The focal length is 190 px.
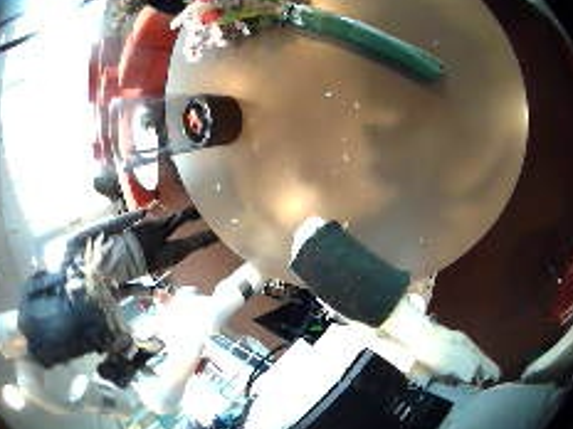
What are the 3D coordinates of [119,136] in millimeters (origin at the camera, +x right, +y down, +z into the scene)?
(-253, -120, 206)

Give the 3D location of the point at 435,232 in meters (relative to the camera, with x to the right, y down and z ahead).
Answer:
(0.253, 0.031, 0.265)

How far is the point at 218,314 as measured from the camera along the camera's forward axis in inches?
17.24

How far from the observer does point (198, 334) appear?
40.1 cm

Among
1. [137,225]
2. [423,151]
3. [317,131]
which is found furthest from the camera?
[137,225]

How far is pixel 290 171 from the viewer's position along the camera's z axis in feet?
1.220

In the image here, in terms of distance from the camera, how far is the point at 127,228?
996 millimetres

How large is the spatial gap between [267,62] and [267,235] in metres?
0.393

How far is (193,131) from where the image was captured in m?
0.302

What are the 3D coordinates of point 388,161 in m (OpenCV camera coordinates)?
(0.163, -0.083, 0.270)

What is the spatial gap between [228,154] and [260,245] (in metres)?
0.258

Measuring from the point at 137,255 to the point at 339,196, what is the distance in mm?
1204

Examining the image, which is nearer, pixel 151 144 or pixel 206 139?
pixel 151 144

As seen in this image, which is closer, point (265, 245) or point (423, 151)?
point (423, 151)

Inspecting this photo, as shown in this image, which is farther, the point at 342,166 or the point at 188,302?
the point at 188,302

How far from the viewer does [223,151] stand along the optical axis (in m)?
0.447

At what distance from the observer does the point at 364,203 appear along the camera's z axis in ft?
1.043

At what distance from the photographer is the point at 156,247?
1.071m

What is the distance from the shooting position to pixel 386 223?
308 mm

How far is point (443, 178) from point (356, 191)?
14.5 centimetres

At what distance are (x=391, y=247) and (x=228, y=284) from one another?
439mm

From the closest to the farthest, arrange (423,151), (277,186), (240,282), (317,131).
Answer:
(423,151) → (317,131) → (277,186) → (240,282)

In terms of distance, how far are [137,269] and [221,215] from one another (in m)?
0.879
